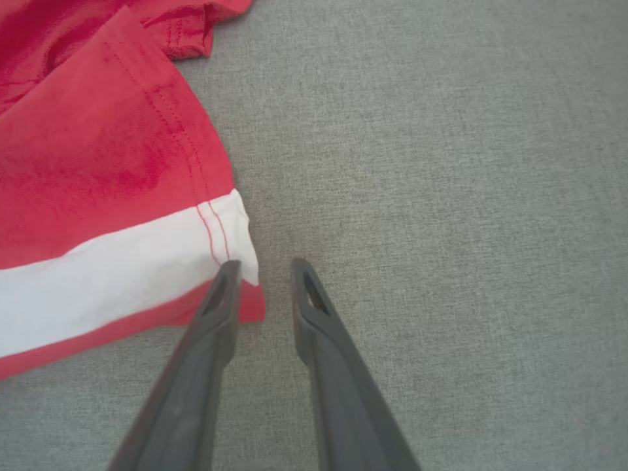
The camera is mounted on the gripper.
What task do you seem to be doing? Handling a piece of red and white fabric, perhaps to fold it
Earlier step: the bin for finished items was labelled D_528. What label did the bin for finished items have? D_528
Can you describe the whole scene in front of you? A grey, woven-looking surface fills most of the view, and its right side is empty. On the left lies red fabric with a wide white band and stitching near its edge, and more red fabric shows at the top left. Two grey gripper fingers extend up from the bottom, with one of them overlapping the edge of the fabric.
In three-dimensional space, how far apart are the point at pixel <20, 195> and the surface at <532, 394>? ~25.6 centimetres.
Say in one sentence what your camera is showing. A red piece of fabric with a white band lies on a grey, cloth-like surface, with the two grey fingers of a gripper reaching in from the bottom.
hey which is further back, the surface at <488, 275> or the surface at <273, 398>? The surface at <488, 275>.
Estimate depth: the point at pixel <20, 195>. ~13.9 centimetres.
